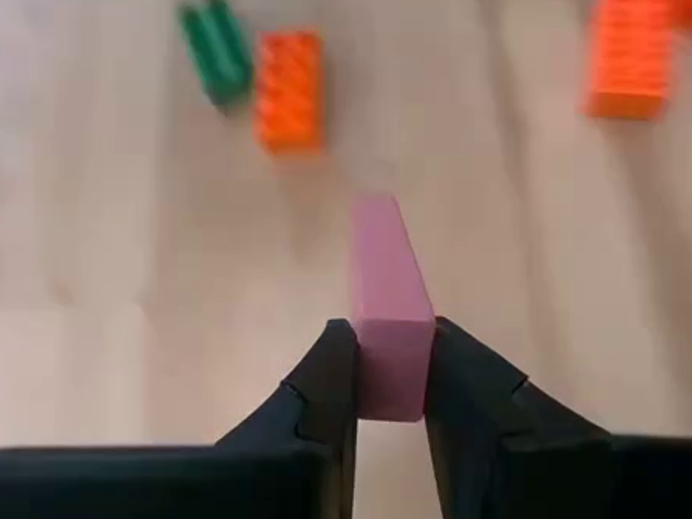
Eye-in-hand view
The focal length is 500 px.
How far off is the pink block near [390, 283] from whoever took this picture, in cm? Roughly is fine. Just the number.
11

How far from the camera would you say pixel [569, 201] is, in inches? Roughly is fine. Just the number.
9

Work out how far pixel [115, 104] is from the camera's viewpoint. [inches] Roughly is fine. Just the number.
12

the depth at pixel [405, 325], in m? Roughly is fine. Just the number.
0.09

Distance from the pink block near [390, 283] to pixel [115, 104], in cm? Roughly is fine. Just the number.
26

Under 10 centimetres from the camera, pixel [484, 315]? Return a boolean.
false

